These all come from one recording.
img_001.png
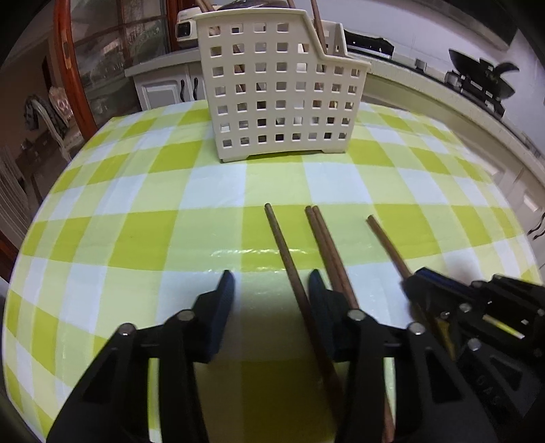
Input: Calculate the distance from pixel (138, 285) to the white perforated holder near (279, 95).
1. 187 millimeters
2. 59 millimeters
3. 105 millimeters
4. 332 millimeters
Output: 1.
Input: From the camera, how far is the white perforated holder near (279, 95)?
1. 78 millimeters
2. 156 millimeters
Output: 2.
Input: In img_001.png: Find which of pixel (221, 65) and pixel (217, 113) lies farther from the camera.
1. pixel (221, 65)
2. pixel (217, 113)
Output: 2.
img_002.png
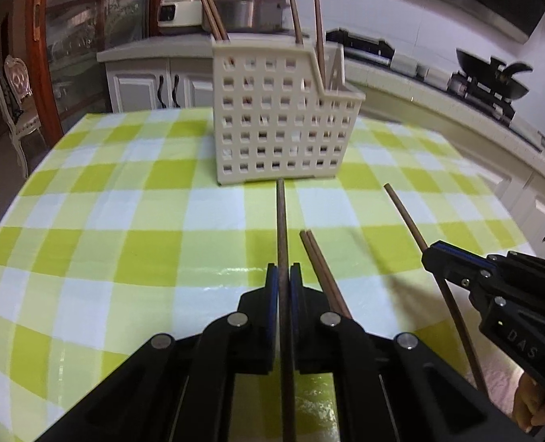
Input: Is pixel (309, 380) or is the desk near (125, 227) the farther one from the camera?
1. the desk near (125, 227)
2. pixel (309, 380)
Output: 1.
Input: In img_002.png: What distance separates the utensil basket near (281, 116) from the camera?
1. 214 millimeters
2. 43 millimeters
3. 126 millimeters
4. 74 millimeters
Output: 1.
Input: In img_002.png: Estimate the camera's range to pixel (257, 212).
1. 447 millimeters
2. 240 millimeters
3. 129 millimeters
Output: 2.
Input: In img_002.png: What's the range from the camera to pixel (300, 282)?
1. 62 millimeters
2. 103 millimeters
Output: 2.
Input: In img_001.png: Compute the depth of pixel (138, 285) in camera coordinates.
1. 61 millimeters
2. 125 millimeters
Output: 2.
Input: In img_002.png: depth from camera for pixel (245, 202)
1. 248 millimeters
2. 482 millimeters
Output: 1.
